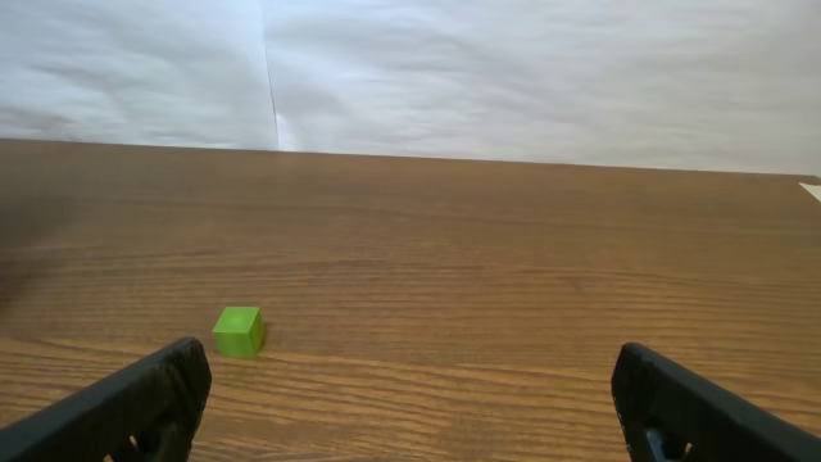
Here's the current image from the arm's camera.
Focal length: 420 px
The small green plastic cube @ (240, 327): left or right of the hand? left
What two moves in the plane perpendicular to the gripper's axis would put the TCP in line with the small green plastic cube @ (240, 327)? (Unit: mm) left by 124, down by 126
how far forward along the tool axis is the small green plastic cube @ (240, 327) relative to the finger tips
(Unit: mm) 157
